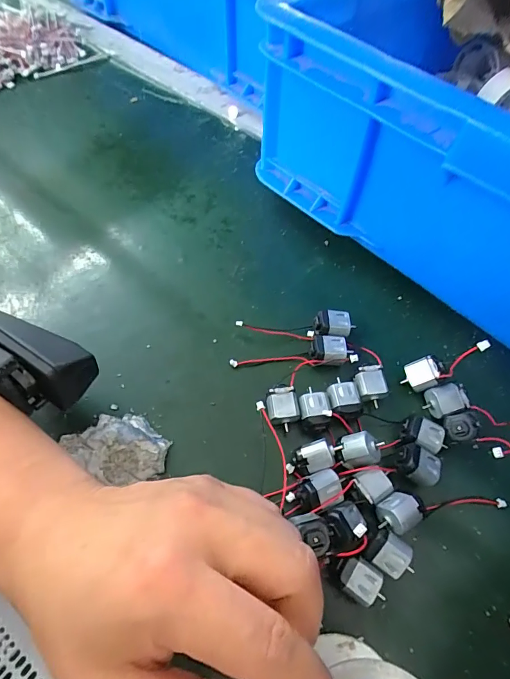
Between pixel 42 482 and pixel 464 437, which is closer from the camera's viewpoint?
pixel 42 482

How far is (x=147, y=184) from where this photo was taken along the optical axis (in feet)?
1.202

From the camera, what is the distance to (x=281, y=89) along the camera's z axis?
27.3 centimetres

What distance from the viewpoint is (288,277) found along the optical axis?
31.5 cm

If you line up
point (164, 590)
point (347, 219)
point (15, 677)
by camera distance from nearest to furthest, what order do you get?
point (164, 590) < point (15, 677) < point (347, 219)

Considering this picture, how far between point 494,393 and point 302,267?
16.1cm

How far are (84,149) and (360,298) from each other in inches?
12.49

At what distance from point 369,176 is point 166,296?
16.8cm

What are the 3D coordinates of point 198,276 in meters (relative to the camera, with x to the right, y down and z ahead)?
(-0.044, -0.050, 0.317)

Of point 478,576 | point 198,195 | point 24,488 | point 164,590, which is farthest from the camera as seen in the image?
point 198,195

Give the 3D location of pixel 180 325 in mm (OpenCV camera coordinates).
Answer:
(-55, -11, 294)

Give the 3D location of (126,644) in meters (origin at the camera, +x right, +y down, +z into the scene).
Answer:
(-0.037, 0.088, 0.116)

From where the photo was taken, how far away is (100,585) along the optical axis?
0.393 ft

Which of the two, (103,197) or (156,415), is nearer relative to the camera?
(156,415)

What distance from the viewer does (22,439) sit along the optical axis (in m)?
0.181

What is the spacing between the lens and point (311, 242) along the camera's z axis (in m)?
0.329

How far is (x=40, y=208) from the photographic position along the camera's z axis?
385mm

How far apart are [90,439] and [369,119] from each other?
25.6 centimetres

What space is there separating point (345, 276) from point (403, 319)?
0.055 m

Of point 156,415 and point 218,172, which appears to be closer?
point 156,415

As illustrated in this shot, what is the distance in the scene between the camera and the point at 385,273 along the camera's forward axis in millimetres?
310

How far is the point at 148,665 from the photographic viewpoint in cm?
12.5

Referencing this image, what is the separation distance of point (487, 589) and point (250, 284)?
240mm
